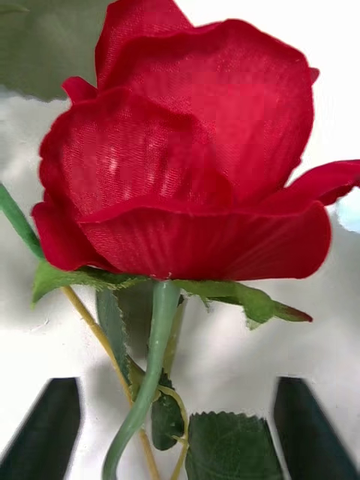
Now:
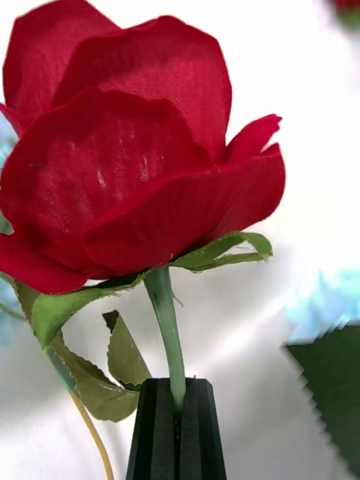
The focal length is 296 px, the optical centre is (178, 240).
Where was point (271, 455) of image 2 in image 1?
[297, 365]
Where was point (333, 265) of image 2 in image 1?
out of view
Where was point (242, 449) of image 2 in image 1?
[261, 359]
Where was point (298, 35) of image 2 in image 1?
out of view
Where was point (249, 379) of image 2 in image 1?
hidden
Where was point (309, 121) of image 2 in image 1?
out of view
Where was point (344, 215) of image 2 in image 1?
out of view
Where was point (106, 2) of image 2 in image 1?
out of view
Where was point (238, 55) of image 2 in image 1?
out of view
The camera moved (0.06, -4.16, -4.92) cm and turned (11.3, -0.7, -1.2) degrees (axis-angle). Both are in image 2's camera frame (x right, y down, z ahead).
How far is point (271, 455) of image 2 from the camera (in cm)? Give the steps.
Match in image 1: (297, 365)
Lens distortion: too large to triangulate
Depth ≈ 16.8 cm
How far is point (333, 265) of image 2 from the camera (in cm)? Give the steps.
Match in image 1: out of view, so can't triangulate
Depth ≈ 19.3 cm
